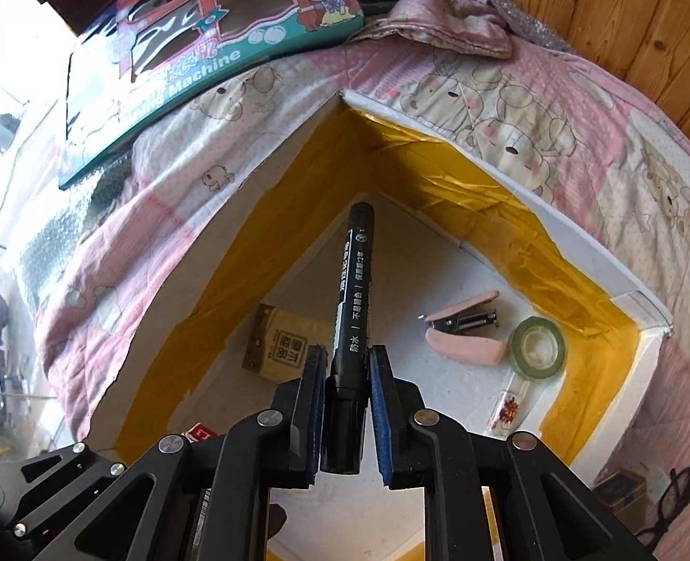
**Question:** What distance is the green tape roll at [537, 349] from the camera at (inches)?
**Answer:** 8.1in

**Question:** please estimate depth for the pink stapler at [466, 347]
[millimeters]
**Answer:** 210mm

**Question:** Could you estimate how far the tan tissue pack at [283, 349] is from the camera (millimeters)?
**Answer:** 232mm

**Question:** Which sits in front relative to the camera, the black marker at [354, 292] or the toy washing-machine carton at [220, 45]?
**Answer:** the black marker

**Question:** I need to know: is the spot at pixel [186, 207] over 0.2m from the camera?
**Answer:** yes

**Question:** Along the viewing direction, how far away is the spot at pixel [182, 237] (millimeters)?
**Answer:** 311mm

